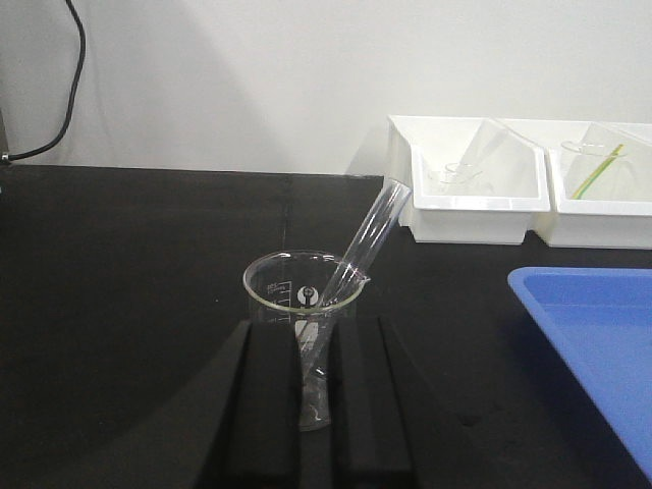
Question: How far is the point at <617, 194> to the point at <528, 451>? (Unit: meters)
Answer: 0.452 m.

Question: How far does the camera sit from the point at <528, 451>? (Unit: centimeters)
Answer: 32.8 cm.

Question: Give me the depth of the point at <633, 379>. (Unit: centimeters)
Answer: 39.4 cm.

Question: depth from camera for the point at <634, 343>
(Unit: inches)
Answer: 17.1 in.

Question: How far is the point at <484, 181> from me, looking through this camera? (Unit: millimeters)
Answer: 681 mm.

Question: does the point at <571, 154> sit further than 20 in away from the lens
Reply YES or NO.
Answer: YES.

